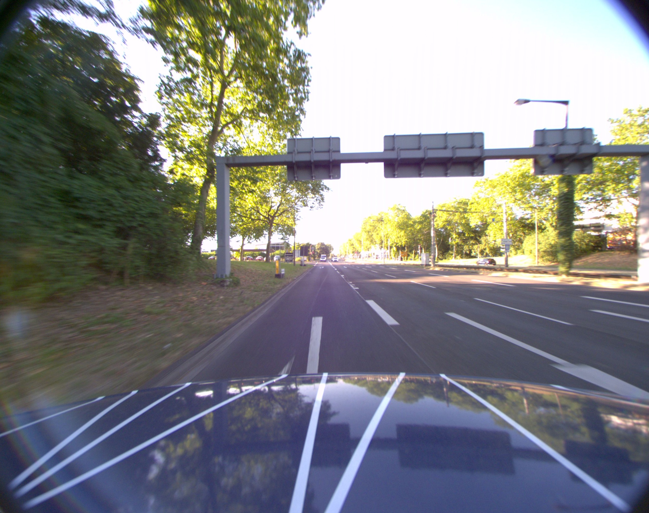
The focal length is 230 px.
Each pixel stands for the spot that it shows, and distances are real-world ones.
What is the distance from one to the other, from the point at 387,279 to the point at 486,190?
48.5m

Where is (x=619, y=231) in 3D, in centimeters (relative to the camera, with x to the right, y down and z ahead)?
(4580, -428, 3549)

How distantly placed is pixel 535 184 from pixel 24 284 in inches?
2320

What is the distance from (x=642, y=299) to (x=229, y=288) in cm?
1428

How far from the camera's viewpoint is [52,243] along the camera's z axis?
4849 mm

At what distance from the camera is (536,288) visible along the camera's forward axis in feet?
31.0

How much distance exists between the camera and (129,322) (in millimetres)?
5085

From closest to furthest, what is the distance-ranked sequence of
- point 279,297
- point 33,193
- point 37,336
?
point 37,336 < point 33,193 < point 279,297

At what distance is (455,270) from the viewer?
67.8 feet

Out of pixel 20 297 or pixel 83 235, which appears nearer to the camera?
pixel 20 297

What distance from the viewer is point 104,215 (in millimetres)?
6215

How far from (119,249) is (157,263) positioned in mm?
2117

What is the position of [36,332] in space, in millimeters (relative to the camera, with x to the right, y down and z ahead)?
(-4951, 1258, 3899)

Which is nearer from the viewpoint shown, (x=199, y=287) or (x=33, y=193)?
(x=33, y=193)

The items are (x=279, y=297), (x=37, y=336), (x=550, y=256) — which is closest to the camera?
(x=37, y=336)

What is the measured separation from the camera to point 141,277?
6876 mm

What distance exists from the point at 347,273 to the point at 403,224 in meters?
60.6

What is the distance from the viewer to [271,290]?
34.6 ft

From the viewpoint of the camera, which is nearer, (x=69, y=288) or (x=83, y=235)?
(x=69, y=288)

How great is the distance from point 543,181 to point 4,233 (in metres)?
55.5

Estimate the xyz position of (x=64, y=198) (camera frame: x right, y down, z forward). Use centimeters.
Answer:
(-682, -159, 594)

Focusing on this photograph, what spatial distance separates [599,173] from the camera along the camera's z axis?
28.6m

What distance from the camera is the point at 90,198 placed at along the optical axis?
240 inches
